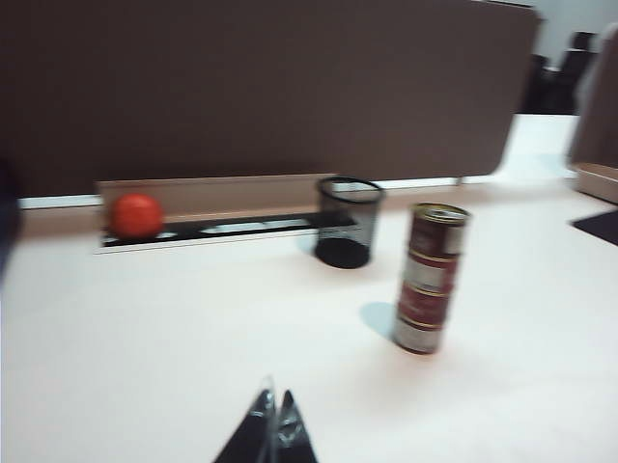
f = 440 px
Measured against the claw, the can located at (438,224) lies right.
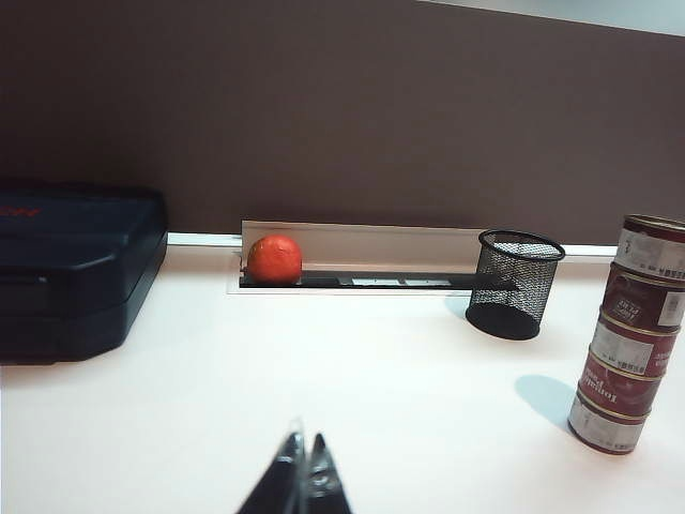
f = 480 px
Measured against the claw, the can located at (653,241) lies right.
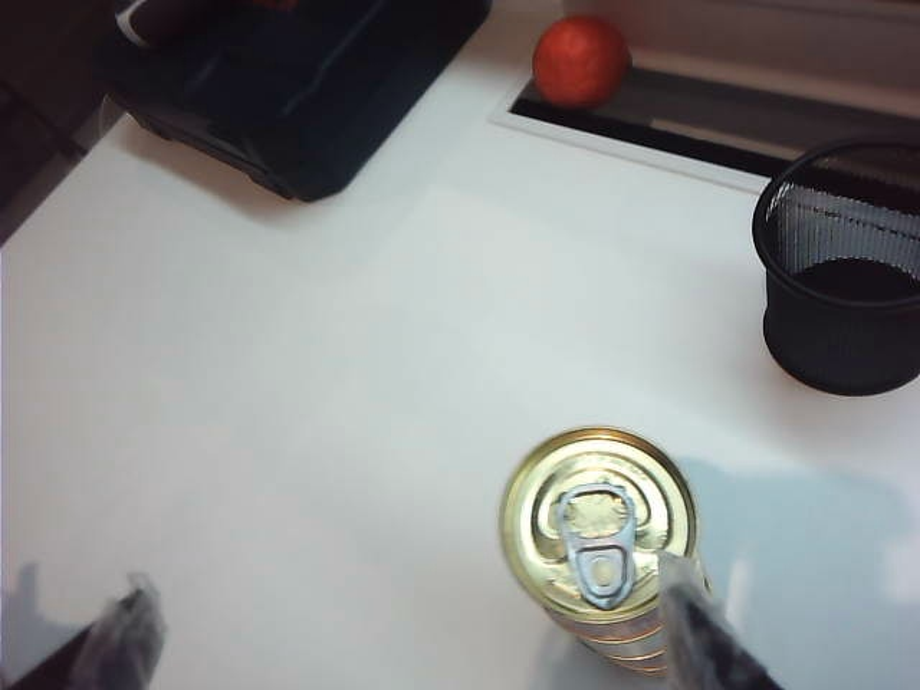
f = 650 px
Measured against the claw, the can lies right.
